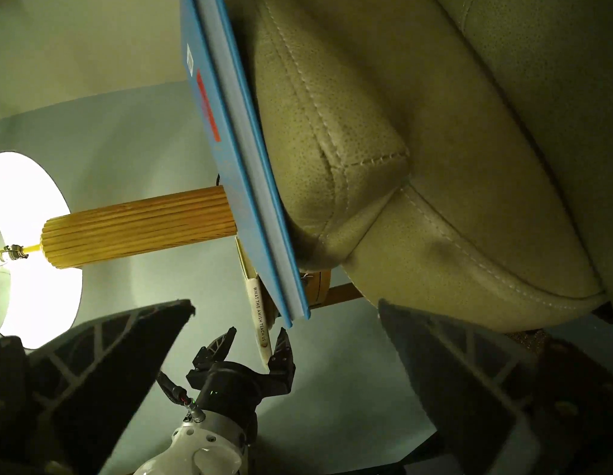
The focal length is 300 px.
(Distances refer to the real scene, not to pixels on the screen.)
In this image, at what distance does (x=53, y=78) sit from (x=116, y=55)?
29.4 centimetres

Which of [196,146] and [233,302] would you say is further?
[196,146]

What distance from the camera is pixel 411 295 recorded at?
194mm

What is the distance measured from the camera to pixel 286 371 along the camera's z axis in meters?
0.37

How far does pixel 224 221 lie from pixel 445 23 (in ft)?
1.73

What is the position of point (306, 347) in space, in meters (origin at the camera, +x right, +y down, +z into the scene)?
(0.003, 0.358, 0.946)

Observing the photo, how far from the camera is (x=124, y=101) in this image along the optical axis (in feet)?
3.62

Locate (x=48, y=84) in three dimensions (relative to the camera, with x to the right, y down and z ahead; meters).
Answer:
(-1.054, -0.633, 0.944)

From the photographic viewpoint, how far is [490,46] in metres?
0.16

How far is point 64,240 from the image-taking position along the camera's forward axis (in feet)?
1.73

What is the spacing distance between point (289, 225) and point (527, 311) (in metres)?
0.14

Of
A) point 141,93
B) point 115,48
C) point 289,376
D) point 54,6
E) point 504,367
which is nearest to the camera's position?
point 504,367

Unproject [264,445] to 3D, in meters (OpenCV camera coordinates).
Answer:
(-0.118, 0.634, 0.831)

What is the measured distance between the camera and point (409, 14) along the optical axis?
0.18 metres

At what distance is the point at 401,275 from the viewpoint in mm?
187

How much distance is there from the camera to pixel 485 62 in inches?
6.65

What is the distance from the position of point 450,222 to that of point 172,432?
988mm

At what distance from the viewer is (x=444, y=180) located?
14.5 centimetres

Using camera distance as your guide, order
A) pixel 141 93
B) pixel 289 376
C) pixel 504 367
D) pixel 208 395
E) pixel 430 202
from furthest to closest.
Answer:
1. pixel 141 93
2. pixel 289 376
3. pixel 208 395
4. pixel 430 202
5. pixel 504 367

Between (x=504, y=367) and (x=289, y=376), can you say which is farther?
(x=289, y=376)

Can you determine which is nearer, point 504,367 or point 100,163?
point 504,367

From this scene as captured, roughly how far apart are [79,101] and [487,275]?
154.1 cm

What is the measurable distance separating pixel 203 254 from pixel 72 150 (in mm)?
703
